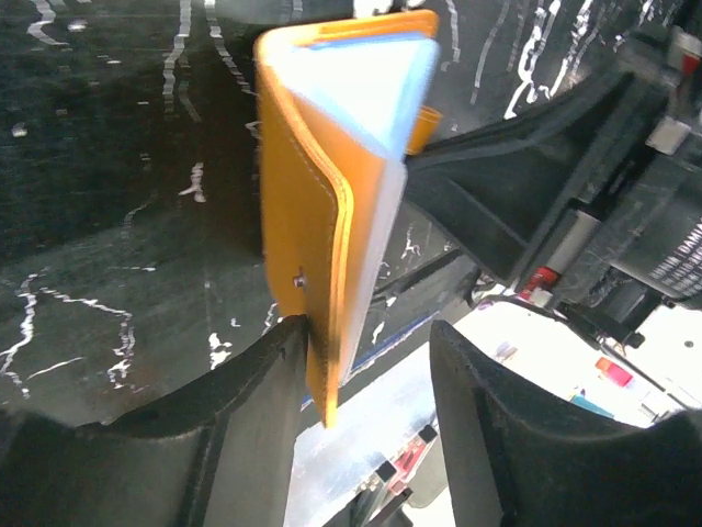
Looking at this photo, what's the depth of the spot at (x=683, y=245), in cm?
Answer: 15.3 cm
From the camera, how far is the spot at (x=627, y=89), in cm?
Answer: 13.5 cm
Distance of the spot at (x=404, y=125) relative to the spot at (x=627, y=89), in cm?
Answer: 7.8 cm
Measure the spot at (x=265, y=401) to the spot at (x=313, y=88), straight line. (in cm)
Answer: 9.7 cm
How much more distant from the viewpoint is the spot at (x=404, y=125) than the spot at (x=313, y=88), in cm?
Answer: 3.7 cm
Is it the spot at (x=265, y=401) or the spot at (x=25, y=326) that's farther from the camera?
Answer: the spot at (x=25, y=326)
